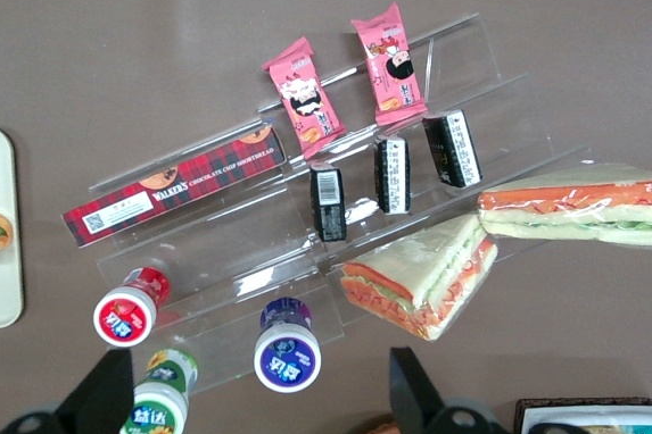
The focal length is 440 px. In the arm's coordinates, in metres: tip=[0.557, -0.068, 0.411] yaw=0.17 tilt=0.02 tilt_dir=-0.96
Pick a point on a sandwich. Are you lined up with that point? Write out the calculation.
Sandwich: at (572, 210)
Going straight down, the gripper lands at: (283, 196)
Gap right in the picture ~ 0.247 m
Gap up in the picture ~ 0.008 m (measured parallel to the ground, though from here the point appears below the landing spot)
Picture right, in the arm's axes = (cos(yaw), sin(yaw)) = (cos(0.17), sin(0.17)) = (0.986, 0.169)
Picture up, in the arm's axes = (-sin(yaw), cos(yaw)) = (-0.169, 0.986)
Move = gap right * picture right + gap up * picture up = 0.247 * (0.986, 0.169) + 0.008 * (-0.169, 0.986) = (0.242, 0.050) m
Goal = tip + move = (0.557, -0.068) + (0.242, 0.050) = (0.799, -0.018) m
Length of the move = sqrt(0.242**2 + 0.050**2) = 0.247 m
Lined up (within 0.02 m)? 0.247 >= 0.02, so no
